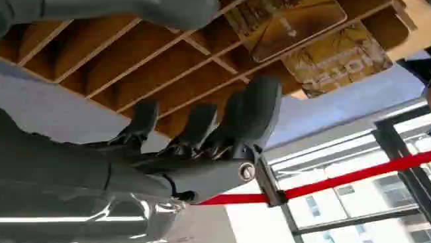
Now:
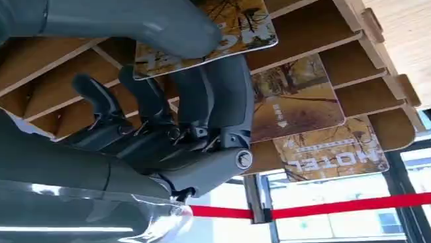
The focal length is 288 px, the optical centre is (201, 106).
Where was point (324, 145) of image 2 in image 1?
[332, 58]
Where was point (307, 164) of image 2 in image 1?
[321, 79]
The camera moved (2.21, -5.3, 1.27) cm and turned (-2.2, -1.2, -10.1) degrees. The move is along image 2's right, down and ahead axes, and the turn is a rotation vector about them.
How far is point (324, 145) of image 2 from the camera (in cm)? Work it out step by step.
In image 1: (332, 58)
Lens distortion: small
Without the rotation = (332, 58) rotated by (2.2, 1.2, 10.1) degrees = (348, 71)
Parallax in y = 71 - 145 = -74 px
Pixels from centre = 71 - 106 = -35 px
Depth = (focal length * move down - pixels from centre * move ahead) / parallax = (288 * (-5.3) - (-35) * 1.27) / (-74) = (-1526.4 - (-44.45)) / (-74) = -1481.95 / (-74) = 20.0 cm
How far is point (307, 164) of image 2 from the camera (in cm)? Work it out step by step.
In image 1: (321, 79)
Lens distortion: small
Without the rotation = (321, 79) rotated by (2.2, 1.2, 10.1) degrees = (332, 90)
Parallax in y = 90 - 164 = -74 px
Pixels from centre = 90 - 106 = -16 px
Depth = (focal length * move down - pixels from centre * move ahead) / parallax = (288 * (-5.3) - (-16) * 1.27) / (-74) = (-1526.4 - (-20.32)) / (-74) = -1506.08 / (-74) = 20.4 cm
